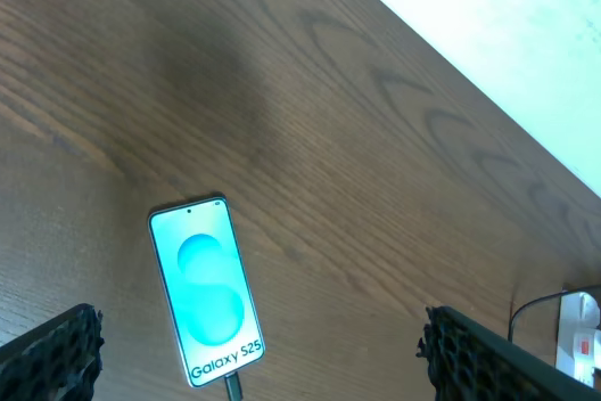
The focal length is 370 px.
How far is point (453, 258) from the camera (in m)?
0.467
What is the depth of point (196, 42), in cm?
34.4
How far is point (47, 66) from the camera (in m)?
0.284
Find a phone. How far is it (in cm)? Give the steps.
Pixel: (221, 345)
Opposite edges: (184, 204), (228, 372)
Size in pixels = sqrt((228 - 184)^2 + (372 - 204)^2) = 174 px
Real size: about 14.6 cm
Distance from the camera = focal length * real size / size in pixels = 370 * 14.6 / 174 = 31.0 cm
